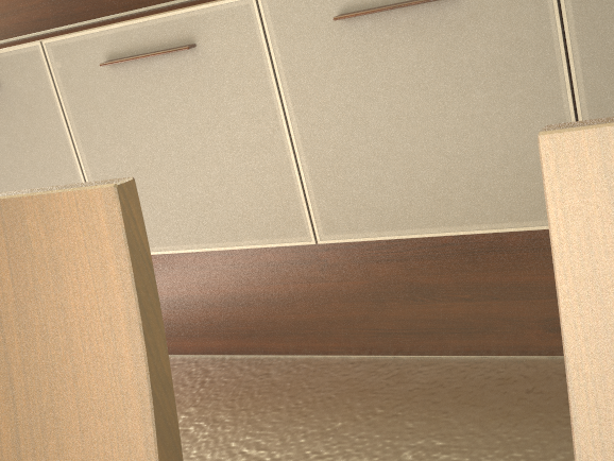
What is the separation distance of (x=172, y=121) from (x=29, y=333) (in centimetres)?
167

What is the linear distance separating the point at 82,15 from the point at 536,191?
4.67 ft

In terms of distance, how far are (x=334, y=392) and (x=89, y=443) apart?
1952 millimetres

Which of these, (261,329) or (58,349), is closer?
(58,349)

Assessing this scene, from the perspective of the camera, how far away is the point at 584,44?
5.61ft

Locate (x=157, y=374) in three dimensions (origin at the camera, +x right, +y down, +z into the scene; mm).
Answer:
(-83, 80, 522)

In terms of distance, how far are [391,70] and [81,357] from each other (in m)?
1.45

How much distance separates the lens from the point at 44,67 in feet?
7.55

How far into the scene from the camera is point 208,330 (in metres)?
2.85

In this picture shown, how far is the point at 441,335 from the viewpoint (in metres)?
2.48

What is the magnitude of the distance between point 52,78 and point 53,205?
188cm

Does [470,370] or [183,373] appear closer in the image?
[470,370]

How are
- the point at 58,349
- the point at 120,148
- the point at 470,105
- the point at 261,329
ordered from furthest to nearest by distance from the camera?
1. the point at 261,329
2. the point at 120,148
3. the point at 470,105
4. the point at 58,349

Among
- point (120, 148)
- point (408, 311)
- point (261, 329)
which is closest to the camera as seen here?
point (120, 148)

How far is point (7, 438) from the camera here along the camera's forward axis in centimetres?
57

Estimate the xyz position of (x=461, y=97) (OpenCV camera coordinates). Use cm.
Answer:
(30, -26, 185)

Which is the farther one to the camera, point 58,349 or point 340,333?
point 340,333

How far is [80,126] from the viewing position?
7.61 ft

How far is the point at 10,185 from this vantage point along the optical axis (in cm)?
250

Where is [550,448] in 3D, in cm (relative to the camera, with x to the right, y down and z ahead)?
(51, 46, 198)

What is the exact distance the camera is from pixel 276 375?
8.66 feet

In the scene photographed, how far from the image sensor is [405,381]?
242 centimetres

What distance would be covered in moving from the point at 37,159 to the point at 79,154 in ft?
0.46
